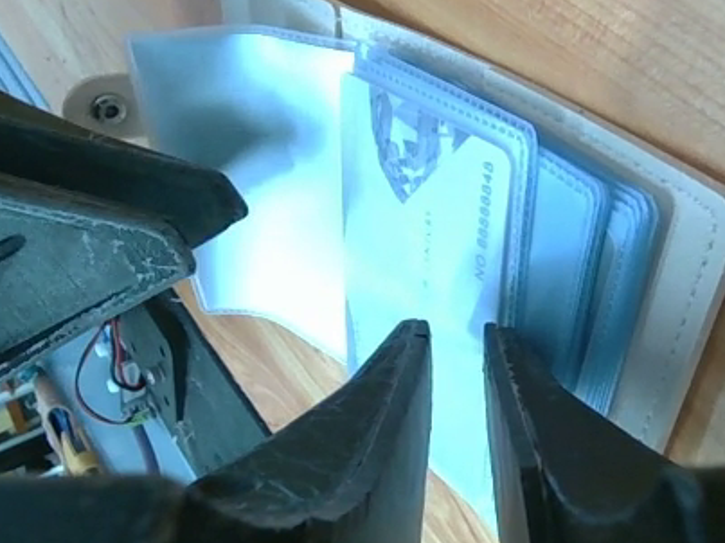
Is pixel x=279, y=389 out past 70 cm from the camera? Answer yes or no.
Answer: No
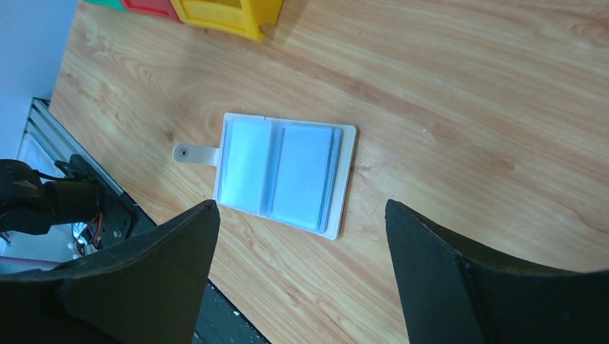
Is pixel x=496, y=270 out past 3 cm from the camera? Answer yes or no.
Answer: Yes
